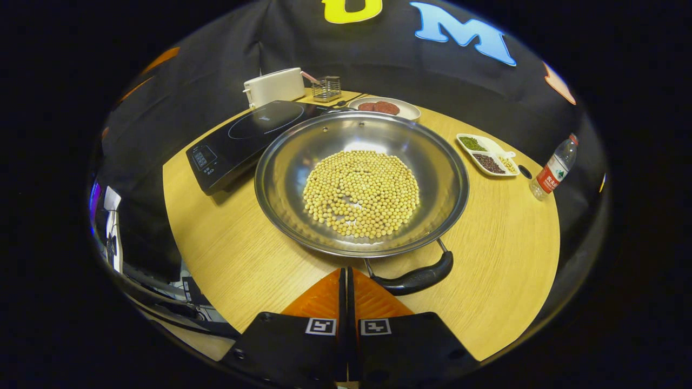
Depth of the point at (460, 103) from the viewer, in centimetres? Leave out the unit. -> 42.2
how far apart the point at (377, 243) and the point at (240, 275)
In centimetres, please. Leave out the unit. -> 18.5
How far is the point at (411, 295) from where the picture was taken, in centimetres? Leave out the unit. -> 16.2
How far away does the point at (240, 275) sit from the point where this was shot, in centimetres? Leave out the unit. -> 17.4
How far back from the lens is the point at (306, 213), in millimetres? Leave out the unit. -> 221
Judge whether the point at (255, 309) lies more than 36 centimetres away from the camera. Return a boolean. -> False
